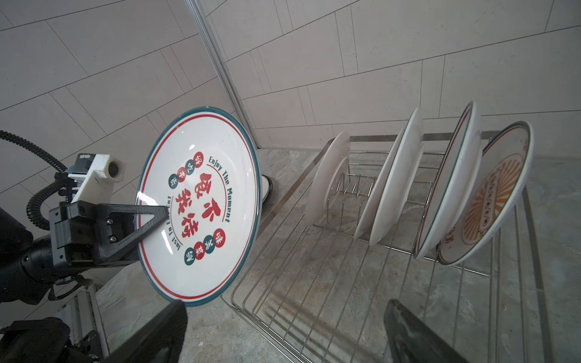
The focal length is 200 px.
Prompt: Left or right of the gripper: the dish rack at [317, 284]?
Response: right

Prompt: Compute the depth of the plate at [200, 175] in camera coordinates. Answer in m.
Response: 0.241 metres

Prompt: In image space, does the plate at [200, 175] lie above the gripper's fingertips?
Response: yes

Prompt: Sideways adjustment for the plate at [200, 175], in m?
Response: left: 0.091 metres

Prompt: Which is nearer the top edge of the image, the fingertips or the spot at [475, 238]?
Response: the spot at [475, 238]

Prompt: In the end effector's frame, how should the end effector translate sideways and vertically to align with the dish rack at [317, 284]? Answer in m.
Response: right: 0.071 metres, down: 0.206 metres

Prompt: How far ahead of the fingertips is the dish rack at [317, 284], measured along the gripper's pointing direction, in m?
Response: 0.194 metres

